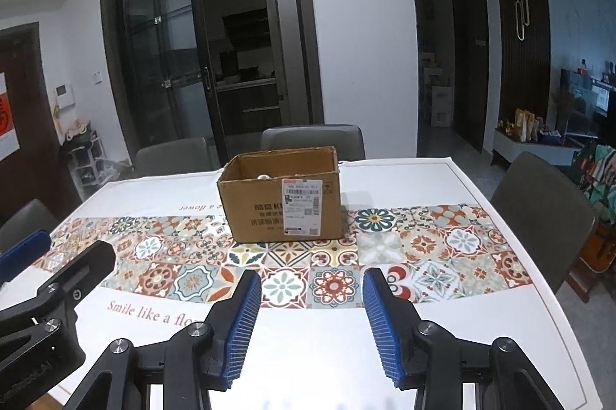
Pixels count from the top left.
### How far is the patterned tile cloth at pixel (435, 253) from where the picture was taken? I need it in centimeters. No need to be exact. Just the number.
49

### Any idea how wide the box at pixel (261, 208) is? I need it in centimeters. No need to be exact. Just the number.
23

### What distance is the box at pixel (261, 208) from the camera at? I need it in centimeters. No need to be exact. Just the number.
53

